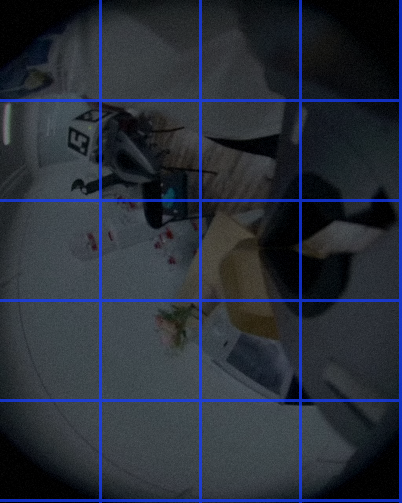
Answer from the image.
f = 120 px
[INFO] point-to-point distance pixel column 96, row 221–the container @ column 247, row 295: 199cm
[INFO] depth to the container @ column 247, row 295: 17cm
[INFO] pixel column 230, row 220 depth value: 36cm
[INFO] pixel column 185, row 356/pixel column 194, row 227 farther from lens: pixel column 194, row 227
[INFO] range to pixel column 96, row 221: 133cm
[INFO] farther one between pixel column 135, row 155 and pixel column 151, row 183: pixel column 151, row 183
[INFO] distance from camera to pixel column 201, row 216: 112cm
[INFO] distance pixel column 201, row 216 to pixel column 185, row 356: 122cm
